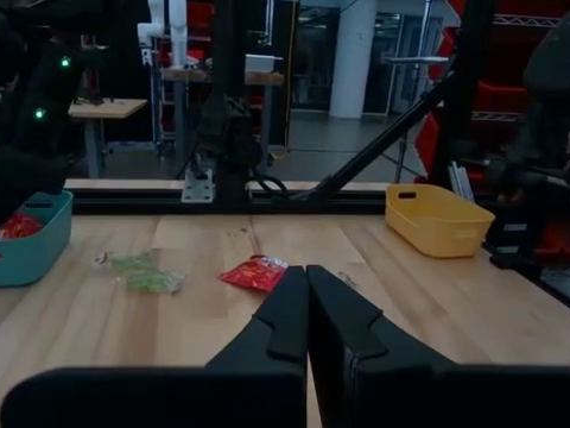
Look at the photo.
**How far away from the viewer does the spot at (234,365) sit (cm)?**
5.7 centimetres

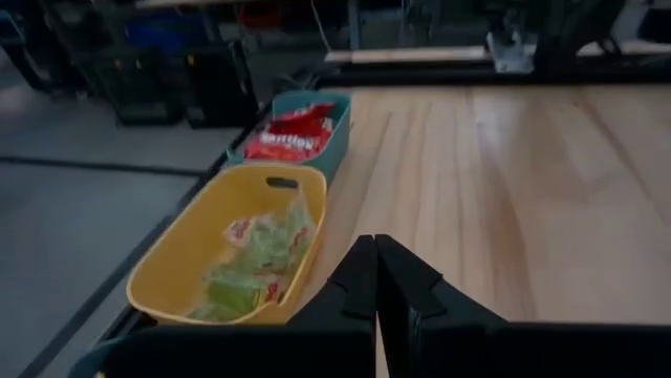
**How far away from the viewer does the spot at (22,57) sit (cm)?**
307.0 centimetres

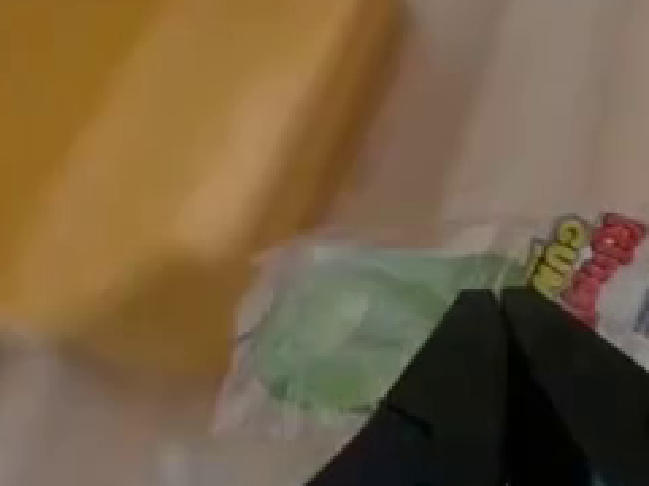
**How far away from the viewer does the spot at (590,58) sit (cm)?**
21.7 centimetres

